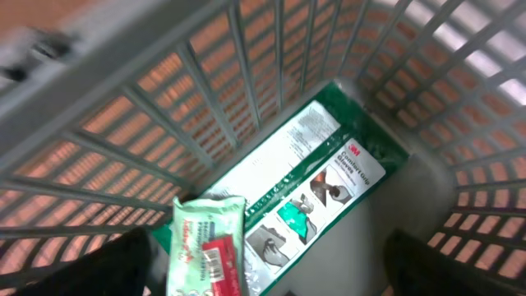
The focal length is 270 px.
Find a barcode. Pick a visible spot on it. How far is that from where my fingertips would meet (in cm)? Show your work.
Where the fingertips would meet: at (262, 242), depth ≈ 9.5 cm
Barcode: at (212, 257), depth ≈ 27.8 cm
Forward = object depth - fingertip depth = 27.8 - 9.5 = 18.3 cm
Right of the fingertips ≈ -5.5 cm
Down from the fingertips ≈ 8.1 cm
Total distance = √(forward² + right² + down²) = √(18.3² + (-5.5)² + 8.1²) = 20.8 cm
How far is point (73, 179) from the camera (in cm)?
16.0
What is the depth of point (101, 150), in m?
0.159
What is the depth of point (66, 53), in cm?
10.6
